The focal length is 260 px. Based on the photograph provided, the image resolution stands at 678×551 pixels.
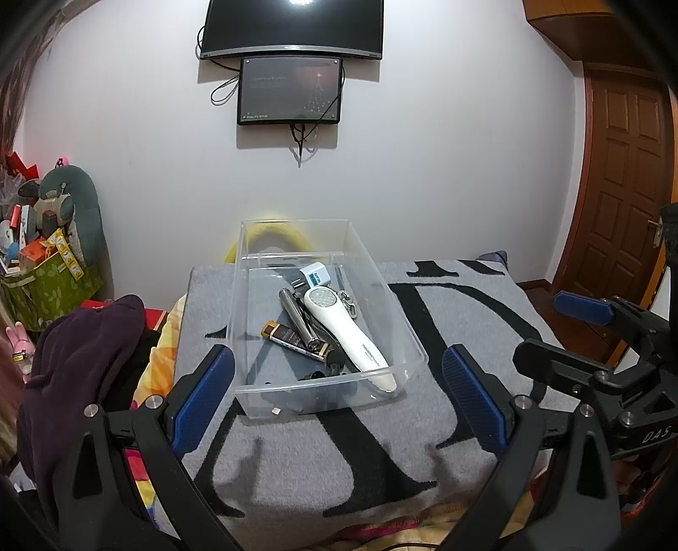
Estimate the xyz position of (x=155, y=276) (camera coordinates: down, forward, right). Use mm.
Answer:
(17, 1091, -939)

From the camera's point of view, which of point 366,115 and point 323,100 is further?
point 366,115

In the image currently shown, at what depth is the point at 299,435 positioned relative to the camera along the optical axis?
19.8 centimetres

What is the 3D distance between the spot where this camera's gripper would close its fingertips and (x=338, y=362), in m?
0.137

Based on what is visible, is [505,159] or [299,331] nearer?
[299,331]

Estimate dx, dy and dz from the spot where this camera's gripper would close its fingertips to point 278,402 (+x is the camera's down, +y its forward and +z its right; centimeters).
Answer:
(6.8, 5.5, -4.8)

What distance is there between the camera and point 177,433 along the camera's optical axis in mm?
55

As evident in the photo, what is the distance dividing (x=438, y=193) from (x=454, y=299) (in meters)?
0.994

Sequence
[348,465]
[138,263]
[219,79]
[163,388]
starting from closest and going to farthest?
[348,465], [163,388], [219,79], [138,263]

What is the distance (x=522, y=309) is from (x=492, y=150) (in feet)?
3.915

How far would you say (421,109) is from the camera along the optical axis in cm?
98.9

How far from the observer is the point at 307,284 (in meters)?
0.322

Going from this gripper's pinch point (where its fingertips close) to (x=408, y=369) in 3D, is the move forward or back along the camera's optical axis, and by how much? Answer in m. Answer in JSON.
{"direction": "forward", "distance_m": 0.065}

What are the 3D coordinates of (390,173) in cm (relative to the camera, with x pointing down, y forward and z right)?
(-45.9, 111.8, 23.3)

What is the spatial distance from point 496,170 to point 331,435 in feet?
5.059

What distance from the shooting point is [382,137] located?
40.52 inches

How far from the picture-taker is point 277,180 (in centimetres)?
103.5

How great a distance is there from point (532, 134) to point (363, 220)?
128.5 cm

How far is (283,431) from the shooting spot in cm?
19.9

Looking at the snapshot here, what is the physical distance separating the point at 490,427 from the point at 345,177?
1129 mm

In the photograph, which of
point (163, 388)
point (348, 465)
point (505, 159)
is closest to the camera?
point (348, 465)

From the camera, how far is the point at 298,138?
0.957 m

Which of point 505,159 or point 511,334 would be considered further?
point 505,159

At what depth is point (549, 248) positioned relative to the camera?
1.626m

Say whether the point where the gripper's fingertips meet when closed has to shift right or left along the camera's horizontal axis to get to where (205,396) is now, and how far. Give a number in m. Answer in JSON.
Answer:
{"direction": "left", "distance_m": 0.048}

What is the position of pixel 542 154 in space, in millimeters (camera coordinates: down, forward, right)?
(-797, 1214, 1360)

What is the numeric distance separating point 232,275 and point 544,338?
19.73 inches
